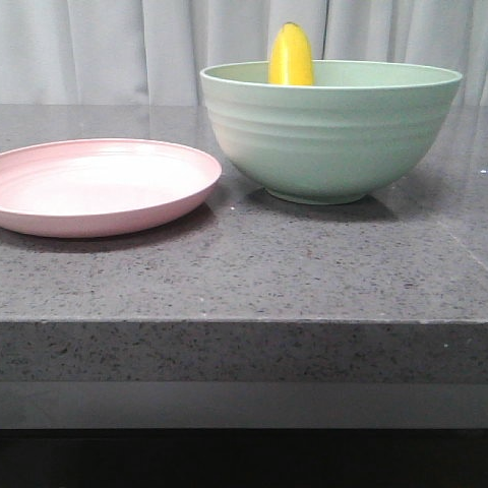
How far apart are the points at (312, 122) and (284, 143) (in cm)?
2.5
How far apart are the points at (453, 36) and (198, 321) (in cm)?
76.9
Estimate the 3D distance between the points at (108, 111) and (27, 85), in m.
0.140
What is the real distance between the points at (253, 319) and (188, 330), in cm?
3.3
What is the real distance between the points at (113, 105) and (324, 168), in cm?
58.3
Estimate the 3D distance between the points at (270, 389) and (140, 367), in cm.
8.1
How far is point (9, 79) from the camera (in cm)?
82.9
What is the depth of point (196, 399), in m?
0.295
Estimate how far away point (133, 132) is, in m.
0.854
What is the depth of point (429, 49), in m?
0.792
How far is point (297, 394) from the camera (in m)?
0.294
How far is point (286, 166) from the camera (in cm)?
34.7
